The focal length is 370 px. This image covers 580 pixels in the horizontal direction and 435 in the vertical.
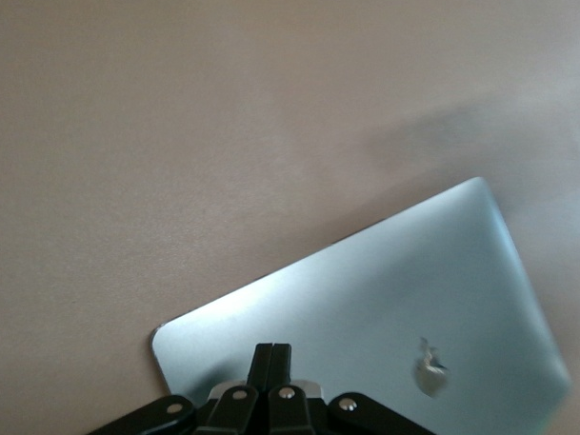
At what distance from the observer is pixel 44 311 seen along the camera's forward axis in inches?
6.60

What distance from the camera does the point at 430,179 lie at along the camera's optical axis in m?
0.32

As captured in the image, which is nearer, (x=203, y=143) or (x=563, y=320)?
(x=203, y=143)

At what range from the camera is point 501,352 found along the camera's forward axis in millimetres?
299

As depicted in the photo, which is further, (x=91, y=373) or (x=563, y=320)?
(x=563, y=320)

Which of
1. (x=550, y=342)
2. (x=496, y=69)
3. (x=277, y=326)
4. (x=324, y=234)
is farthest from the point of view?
(x=496, y=69)

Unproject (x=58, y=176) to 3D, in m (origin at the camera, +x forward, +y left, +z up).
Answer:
(0.184, 0.115, 0.020)

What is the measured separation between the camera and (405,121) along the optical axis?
0.32 metres

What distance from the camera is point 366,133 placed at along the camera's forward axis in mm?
292

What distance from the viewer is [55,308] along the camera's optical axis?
0.17 meters

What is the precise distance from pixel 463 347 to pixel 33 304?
28.2 centimetres

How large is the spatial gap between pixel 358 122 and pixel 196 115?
128 millimetres

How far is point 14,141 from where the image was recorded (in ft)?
0.59

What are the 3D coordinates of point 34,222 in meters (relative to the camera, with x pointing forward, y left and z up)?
(0.175, 0.120, -0.002)

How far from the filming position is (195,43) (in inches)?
9.49

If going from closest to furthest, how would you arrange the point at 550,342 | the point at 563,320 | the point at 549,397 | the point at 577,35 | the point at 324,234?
the point at 324,234 < the point at 549,397 < the point at 550,342 < the point at 563,320 < the point at 577,35

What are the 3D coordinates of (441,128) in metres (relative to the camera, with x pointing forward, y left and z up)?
(0.339, -0.140, 0.082)

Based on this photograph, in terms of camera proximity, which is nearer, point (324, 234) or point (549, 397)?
point (324, 234)

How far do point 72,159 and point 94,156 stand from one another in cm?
1.0

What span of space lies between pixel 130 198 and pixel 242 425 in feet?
0.46

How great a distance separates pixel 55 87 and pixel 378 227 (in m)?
0.21

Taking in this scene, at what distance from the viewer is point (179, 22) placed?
23.9 centimetres

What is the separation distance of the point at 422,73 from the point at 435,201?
0.420ft
